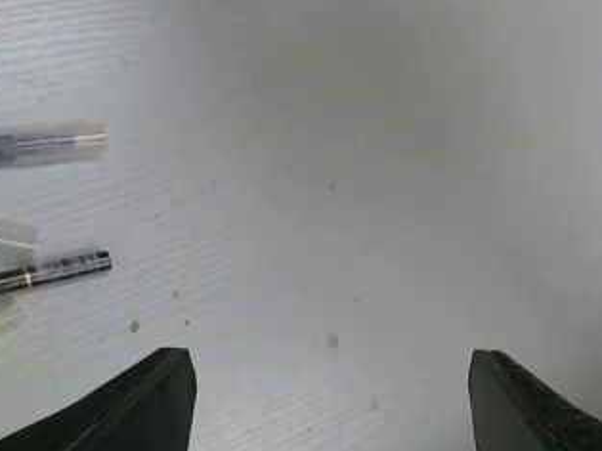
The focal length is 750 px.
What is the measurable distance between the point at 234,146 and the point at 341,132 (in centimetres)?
6.4

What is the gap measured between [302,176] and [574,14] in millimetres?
251

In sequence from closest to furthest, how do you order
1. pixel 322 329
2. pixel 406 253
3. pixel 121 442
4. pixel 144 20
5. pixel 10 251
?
pixel 121 442 < pixel 10 251 < pixel 144 20 < pixel 322 329 < pixel 406 253

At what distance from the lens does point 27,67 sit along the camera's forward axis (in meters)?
0.33

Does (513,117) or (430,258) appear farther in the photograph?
(513,117)

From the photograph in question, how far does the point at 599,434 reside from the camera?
9.2 cm

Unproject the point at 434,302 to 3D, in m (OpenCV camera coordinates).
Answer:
(0.080, 0.046, 0.437)

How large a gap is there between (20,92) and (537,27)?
329 millimetres

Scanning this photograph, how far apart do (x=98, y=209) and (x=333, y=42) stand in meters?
0.16

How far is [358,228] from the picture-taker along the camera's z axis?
0.41 meters

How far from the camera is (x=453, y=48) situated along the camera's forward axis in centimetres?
45.5

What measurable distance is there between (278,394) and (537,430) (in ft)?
0.98

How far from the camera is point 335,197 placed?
1.336ft

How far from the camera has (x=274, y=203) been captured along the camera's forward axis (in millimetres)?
388

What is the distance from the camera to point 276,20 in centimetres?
39.5

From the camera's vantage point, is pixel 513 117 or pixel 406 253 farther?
pixel 513 117

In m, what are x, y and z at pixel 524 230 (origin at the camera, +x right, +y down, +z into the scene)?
(0.146, 0.003, 0.478)

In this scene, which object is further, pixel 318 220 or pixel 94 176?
pixel 318 220

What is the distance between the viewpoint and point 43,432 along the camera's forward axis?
0.10m

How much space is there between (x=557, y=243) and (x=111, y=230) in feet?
0.97

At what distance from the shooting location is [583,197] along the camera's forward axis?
0.51 m

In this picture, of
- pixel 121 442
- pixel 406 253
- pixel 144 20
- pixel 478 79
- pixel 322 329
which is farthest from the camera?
pixel 478 79

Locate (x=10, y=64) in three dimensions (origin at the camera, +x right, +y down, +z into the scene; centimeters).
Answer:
(-12.2, -6.7, 33.0)
